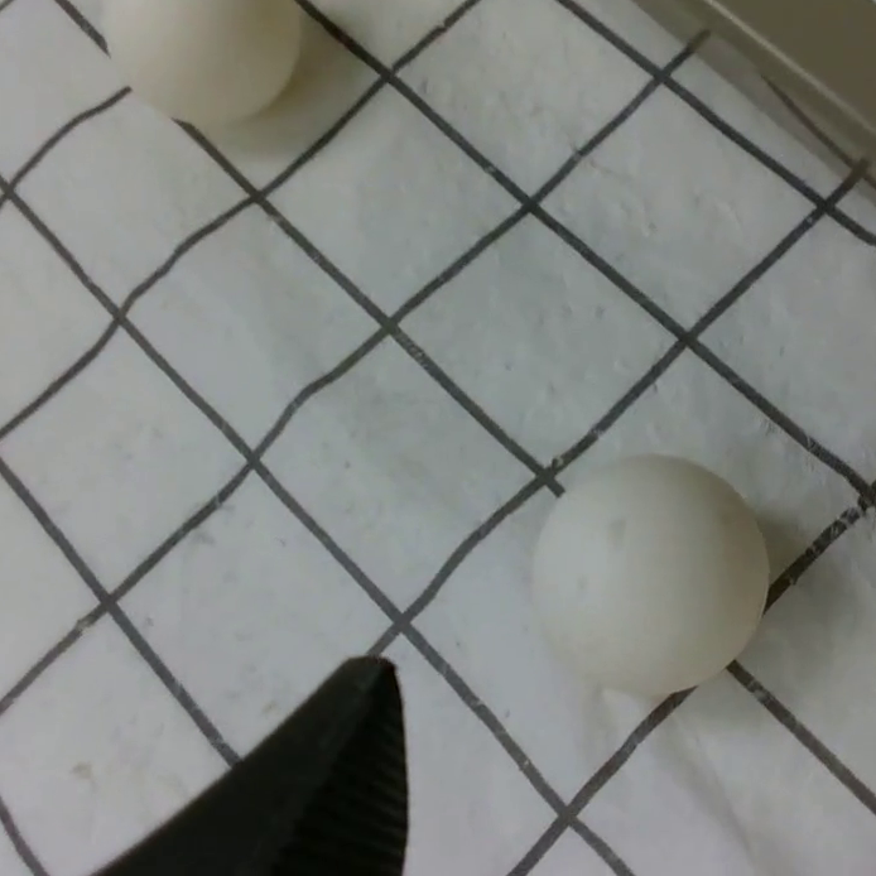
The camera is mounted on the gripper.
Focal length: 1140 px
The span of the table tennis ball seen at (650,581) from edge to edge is four centimetres.
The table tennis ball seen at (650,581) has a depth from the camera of eighteen centimetres.
